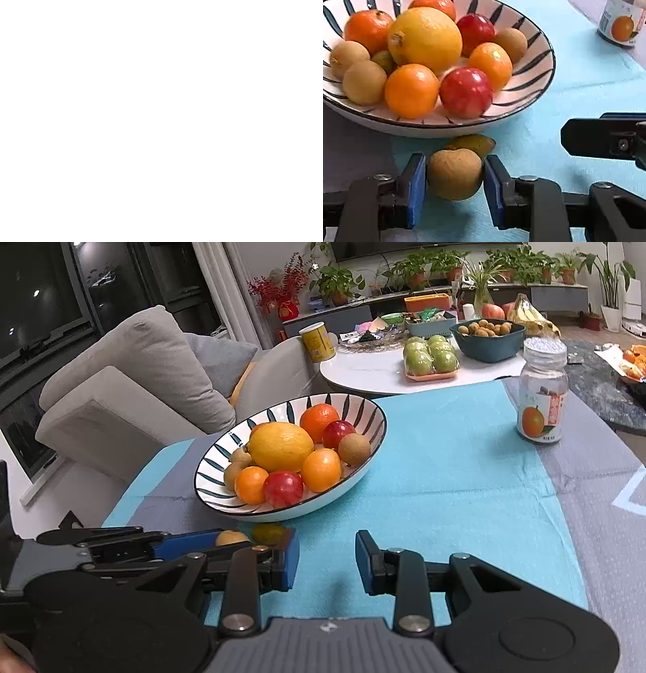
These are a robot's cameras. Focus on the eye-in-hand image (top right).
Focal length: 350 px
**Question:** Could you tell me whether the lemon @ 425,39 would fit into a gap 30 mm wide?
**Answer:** No

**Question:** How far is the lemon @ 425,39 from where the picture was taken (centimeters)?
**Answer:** About 20.6 cm

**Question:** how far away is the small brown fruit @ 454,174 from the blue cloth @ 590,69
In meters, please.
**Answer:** About 0.200 m

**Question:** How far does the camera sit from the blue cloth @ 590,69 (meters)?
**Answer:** About 0.291 m

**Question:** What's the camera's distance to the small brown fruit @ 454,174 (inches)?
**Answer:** About 5.5 in

